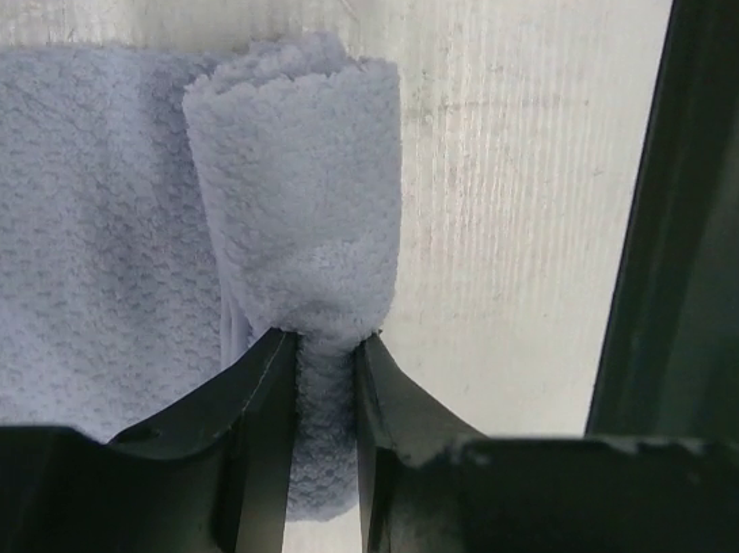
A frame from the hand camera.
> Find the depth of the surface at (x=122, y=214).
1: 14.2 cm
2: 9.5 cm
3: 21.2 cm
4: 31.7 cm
1
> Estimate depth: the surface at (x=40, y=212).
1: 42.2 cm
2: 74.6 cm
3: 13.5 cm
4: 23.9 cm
3
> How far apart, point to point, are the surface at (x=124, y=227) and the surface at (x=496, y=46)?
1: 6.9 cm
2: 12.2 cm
2
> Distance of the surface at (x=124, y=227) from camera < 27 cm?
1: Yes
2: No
1
